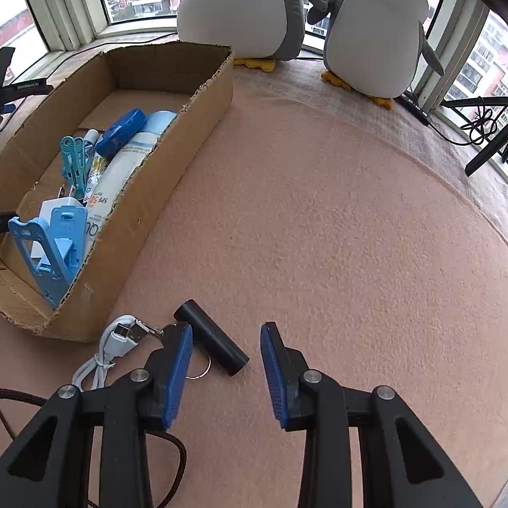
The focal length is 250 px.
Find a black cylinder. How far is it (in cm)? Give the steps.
Position in the image: (209, 335)
Opposite edges: (180, 306), (240, 369)
Apparent span = sqrt((240 - 180)**2 + (369 - 306)**2) = 87 px
Physical span ~ 5.2 cm
Distance = focal length * physical span / apparent span = 250 * 5.2 / 87 = 14.9 cm
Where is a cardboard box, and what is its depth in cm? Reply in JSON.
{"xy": [185, 78], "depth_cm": 20.3}
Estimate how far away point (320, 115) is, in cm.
21.4
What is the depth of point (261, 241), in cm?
17.3
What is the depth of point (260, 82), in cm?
23.6
